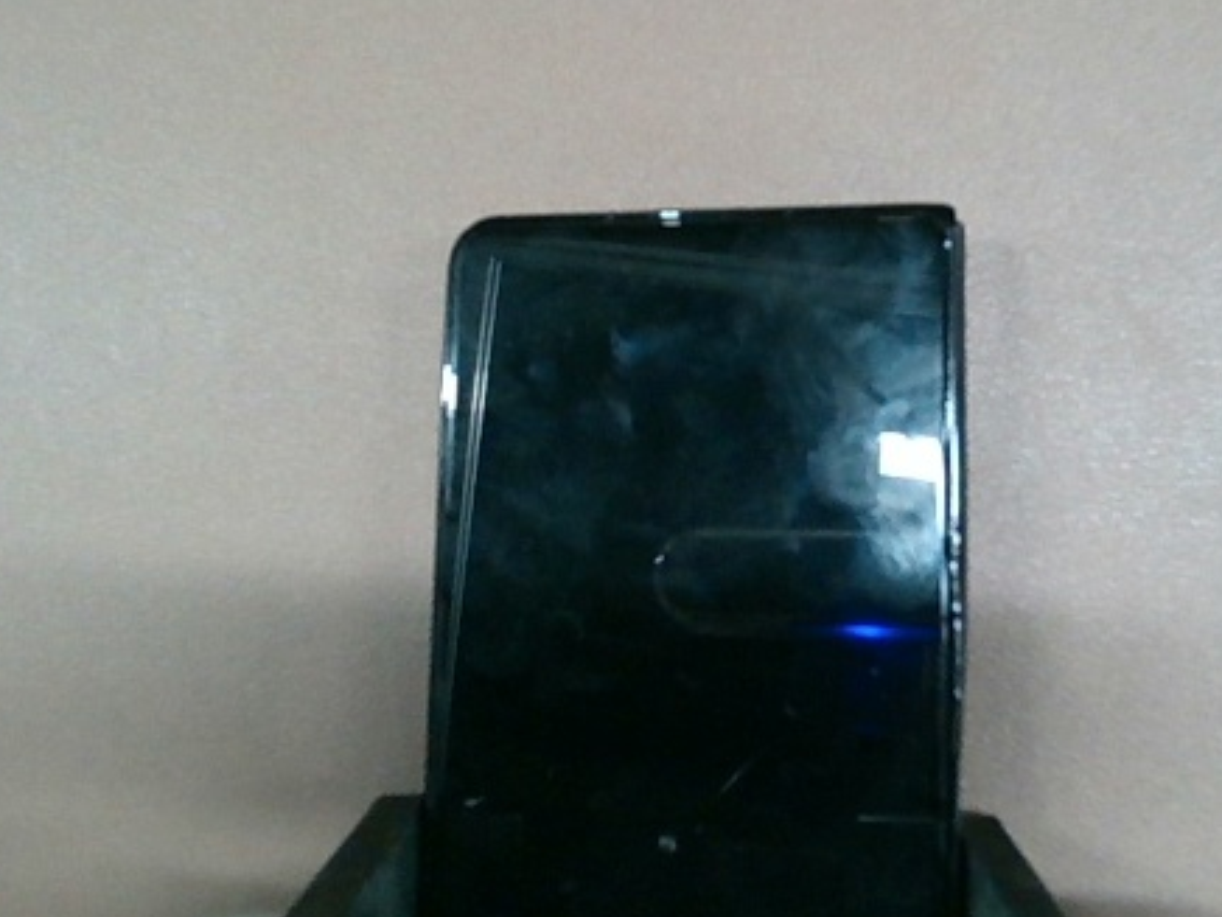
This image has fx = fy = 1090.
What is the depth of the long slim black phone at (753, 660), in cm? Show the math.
True span ≈ 6.5 cm
Edges: (435, 660), (957, 660)
Span in pixels = 957 − 435 = 522 px
Depth = focal length × true span ÷ span in pixels = 1090 × 6.5 ÷ 522 = 13.6 cm
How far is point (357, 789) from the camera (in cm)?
15.9
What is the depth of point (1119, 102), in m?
0.157
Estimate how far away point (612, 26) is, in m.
0.165
